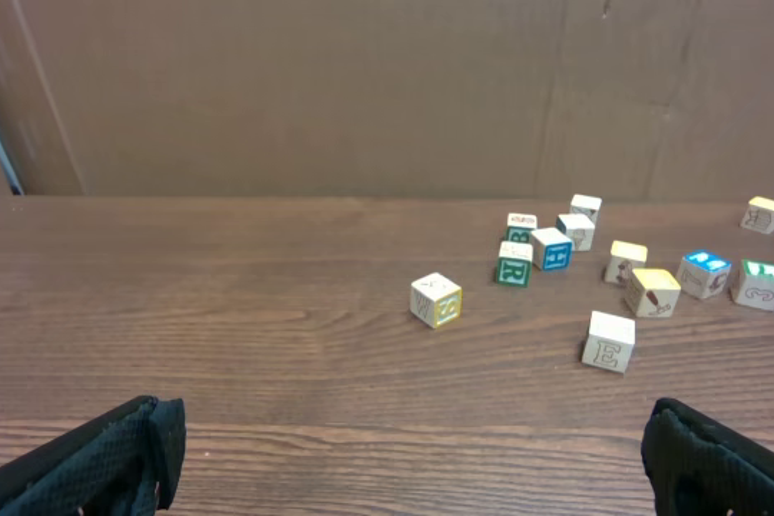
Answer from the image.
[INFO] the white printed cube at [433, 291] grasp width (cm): 4.8
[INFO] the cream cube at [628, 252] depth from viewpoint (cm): 43.2
